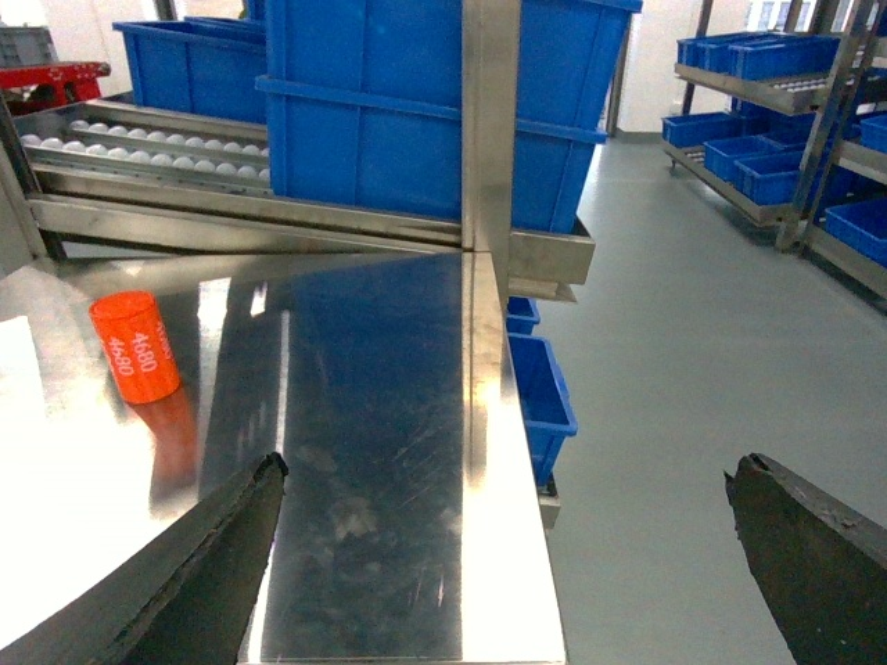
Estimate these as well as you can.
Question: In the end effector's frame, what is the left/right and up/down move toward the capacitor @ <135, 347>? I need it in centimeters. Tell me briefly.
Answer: The gripper should go 26.3 cm left and 15.0 cm down.

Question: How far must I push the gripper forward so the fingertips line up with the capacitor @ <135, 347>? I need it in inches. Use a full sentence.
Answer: Only counting the approach direction, the capacitor @ <135, 347> is forward of the fingertip plane by 11.5 in.

